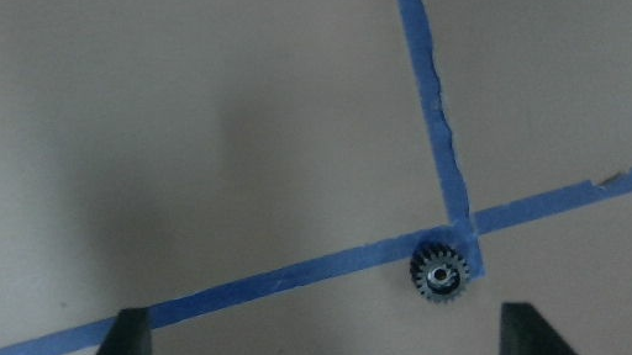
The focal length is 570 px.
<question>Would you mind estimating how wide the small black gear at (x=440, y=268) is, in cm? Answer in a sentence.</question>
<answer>The true width of the small black gear at (x=440, y=268) is 2.3 centimeters.</answer>
